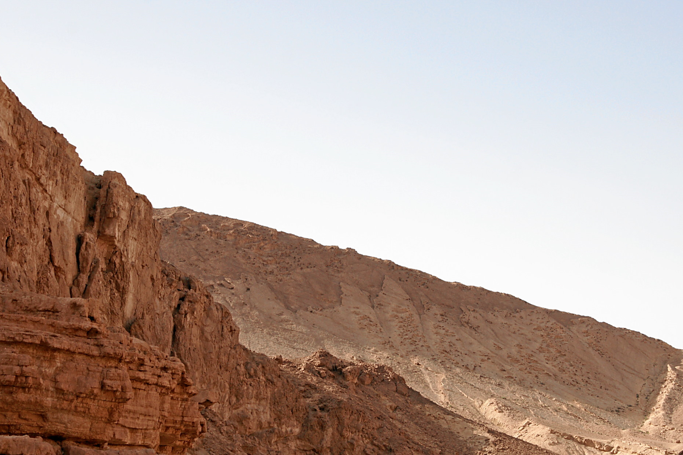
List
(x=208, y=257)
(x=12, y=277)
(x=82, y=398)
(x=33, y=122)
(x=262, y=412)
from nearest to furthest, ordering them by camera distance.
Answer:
1. (x=82, y=398)
2. (x=12, y=277)
3. (x=33, y=122)
4. (x=262, y=412)
5. (x=208, y=257)

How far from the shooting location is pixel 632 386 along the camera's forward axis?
235ft

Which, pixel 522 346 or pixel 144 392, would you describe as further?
pixel 522 346

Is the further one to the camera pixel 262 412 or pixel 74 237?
pixel 262 412

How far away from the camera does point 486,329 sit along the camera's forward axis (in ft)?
240

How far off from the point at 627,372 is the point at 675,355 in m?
6.80

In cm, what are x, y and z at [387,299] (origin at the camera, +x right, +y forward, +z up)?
(377, 7159, -598)

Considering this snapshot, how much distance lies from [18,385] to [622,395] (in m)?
63.6

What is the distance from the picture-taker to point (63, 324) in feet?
46.2

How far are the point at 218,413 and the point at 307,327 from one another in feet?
94.8

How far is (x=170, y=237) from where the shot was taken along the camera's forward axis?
69662 mm

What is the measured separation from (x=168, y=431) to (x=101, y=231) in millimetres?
15000

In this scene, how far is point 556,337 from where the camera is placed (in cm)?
7445

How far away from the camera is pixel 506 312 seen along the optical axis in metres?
77.0

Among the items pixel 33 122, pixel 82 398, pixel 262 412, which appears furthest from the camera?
pixel 262 412

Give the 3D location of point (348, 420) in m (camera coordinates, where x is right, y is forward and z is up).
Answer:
(0.31, 37.37, -8.37)

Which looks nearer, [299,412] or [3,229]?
[3,229]

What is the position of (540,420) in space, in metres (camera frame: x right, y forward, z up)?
(13.03, 56.52, -12.71)

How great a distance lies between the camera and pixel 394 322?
2707 inches

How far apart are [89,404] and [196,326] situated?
22.3m

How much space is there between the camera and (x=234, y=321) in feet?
169

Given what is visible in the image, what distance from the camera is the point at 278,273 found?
230 ft

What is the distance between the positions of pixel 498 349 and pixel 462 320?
4.33 meters
